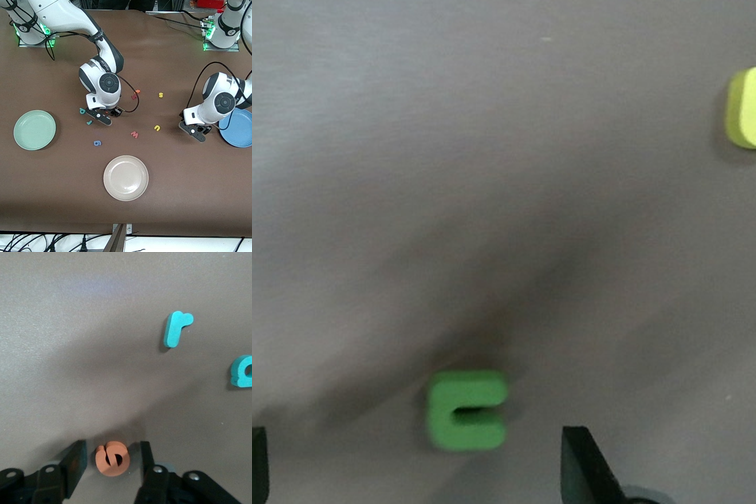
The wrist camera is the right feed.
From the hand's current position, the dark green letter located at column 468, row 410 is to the right.
